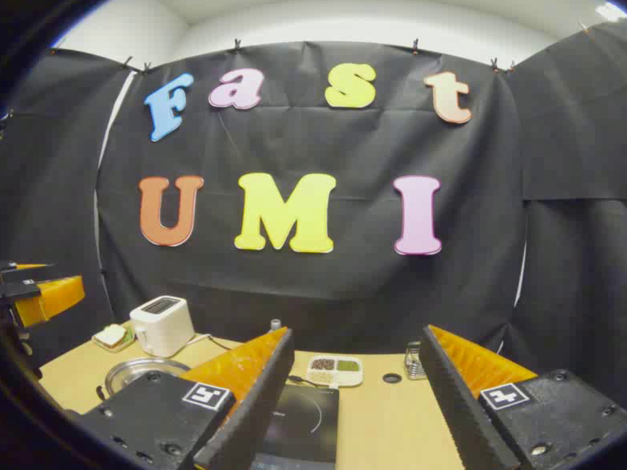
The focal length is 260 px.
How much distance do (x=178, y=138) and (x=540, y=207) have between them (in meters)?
1.524

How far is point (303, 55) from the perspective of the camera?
3.087 feet

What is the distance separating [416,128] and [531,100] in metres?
0.575

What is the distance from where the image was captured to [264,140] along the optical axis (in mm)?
939

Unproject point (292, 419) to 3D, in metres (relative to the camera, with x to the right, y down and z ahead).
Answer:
(-0.065, 0.438, 0.414)

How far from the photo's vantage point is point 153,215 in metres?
0.967

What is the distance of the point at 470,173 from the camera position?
2.685ft

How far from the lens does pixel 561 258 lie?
1.828ft

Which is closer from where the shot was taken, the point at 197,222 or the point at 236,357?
the point at 236,357

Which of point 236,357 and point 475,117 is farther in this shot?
point 475,117

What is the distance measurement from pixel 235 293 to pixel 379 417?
689mm

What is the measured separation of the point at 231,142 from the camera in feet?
3.116

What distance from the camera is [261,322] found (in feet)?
3.009

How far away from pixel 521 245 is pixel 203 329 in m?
1.331

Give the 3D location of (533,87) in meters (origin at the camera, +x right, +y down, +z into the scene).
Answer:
(0.889, -0.731, 0.611)

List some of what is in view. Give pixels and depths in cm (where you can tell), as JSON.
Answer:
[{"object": "white toaster", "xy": [162, 325], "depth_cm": 64.6}, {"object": "pot", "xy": [140, 371]}, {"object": "divided snack tray", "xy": [335, 371], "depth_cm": 66.3}, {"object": "cooktop", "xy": [300, 427], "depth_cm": 38.7}]

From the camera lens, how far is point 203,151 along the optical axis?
0.960 metres

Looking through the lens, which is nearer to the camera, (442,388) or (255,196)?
(442,388)
